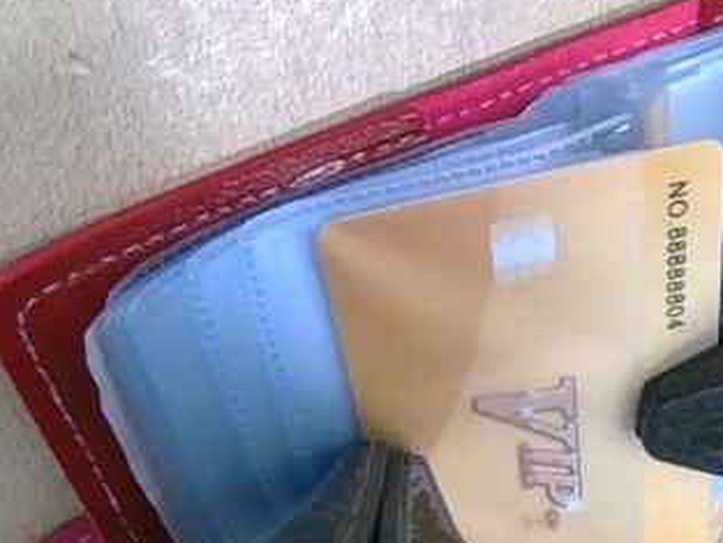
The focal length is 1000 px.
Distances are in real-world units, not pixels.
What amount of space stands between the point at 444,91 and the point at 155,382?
0.170ft

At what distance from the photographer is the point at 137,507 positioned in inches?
5.39

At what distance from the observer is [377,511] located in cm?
11.9

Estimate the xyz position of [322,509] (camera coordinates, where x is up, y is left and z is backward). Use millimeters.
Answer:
(-27, 4, -114)

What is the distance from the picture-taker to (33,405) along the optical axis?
0.410 ft

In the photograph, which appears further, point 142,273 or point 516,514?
point 516,514

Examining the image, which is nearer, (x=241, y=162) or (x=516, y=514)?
(x=241, y=162)

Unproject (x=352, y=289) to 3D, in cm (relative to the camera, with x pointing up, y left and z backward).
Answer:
(-0.2, 0.1, -13.0)

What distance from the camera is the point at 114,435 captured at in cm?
13.1

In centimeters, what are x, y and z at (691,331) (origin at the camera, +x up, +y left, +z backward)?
(-0.9, -4.8, -14.1)

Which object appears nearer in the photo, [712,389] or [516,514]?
[712,389]

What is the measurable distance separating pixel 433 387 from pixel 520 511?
3.1 centimetres

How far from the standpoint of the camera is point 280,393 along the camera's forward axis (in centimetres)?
13.4

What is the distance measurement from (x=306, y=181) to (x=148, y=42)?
0.026 metres

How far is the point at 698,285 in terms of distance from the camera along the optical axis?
0.137 meters

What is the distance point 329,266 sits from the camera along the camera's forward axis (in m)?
0.127

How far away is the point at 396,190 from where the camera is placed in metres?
0.126

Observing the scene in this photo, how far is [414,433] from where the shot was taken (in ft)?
0.474

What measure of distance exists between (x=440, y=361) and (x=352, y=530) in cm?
3.6

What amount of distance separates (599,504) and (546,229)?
5.5cm
